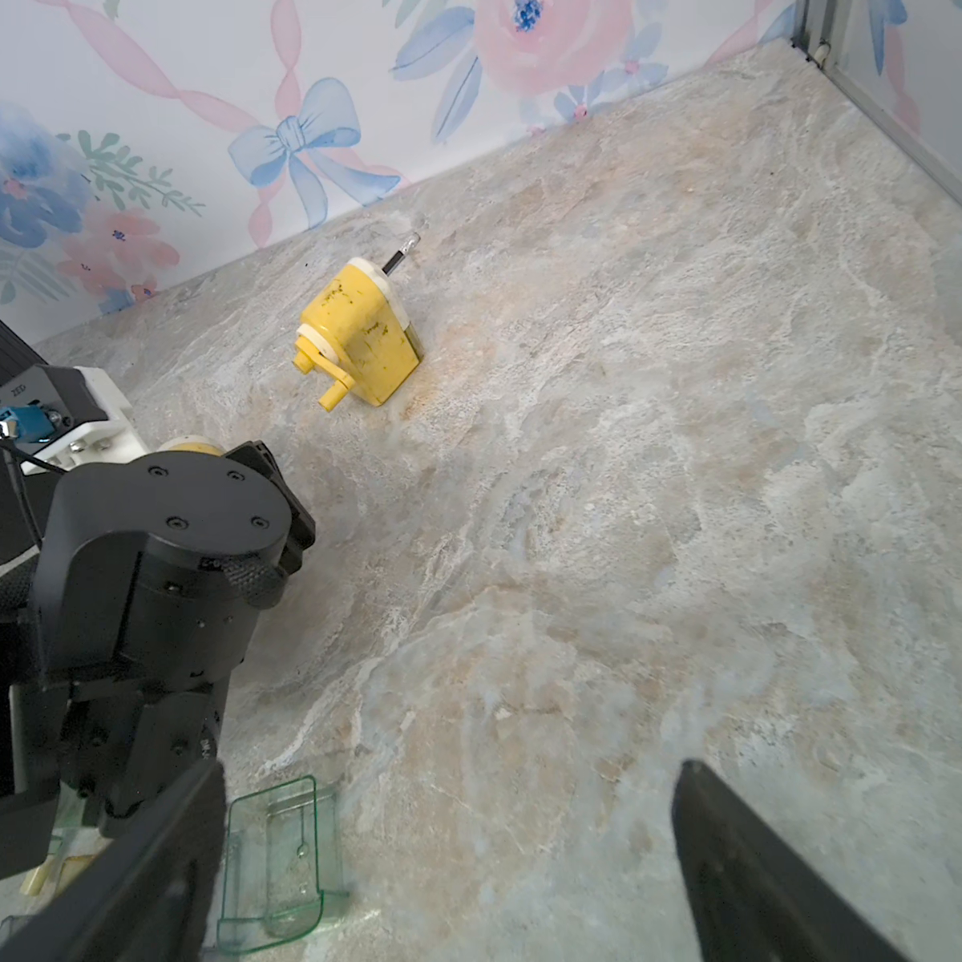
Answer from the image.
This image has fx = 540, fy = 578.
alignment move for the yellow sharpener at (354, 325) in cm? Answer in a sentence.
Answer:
Go 7.5 centimeters left and 1.1 centimeters up.
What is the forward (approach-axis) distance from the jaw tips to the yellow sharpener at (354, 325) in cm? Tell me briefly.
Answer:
Around 31.8 centimeters to go.
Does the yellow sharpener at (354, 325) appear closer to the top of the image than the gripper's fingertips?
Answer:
Yes.
